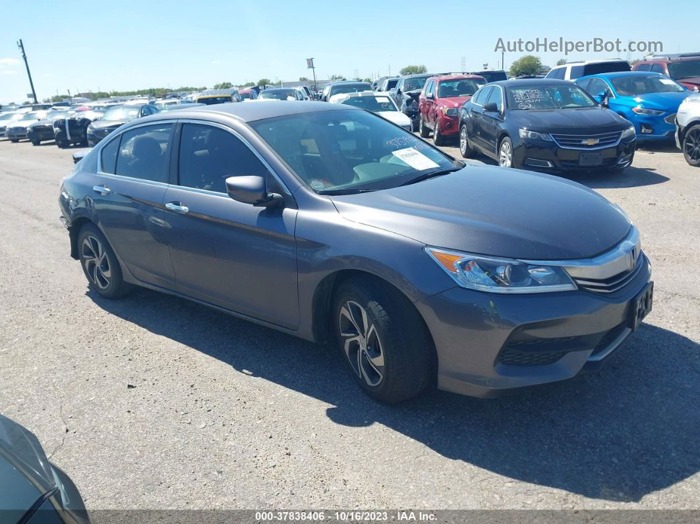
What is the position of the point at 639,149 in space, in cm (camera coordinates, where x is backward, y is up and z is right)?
(-1277, 233, 601)

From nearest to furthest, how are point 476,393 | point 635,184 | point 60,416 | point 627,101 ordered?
1. point 476,393
2. point 60,416
3. point 635,184
4. point 627,101

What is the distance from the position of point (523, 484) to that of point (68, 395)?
2.85 m

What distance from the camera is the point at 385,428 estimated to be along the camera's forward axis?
332cm

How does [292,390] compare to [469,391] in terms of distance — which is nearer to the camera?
[469,391]

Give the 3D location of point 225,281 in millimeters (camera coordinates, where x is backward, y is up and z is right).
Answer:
(-4164, -129, -845)

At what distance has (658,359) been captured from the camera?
148 inches

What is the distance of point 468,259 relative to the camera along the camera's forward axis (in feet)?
9.91

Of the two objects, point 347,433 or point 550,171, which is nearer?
point 347,433

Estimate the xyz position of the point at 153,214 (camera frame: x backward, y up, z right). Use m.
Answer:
(-4.59, 0.35, -1.46)

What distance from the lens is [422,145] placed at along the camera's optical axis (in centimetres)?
467

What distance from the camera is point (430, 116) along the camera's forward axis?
1584 cm

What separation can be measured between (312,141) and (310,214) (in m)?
0.73

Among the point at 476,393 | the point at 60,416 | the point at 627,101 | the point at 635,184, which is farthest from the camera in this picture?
the point at 627,101

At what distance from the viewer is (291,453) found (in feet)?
10.4

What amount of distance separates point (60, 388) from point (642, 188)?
7895mm

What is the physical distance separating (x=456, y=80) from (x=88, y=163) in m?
12.2

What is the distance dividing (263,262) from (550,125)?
6762mm

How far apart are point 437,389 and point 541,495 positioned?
1.04 meters

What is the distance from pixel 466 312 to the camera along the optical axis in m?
2.96

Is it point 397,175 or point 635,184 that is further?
point 635,184

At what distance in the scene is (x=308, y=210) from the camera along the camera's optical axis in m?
3.65

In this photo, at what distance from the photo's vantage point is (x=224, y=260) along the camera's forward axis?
4.11m
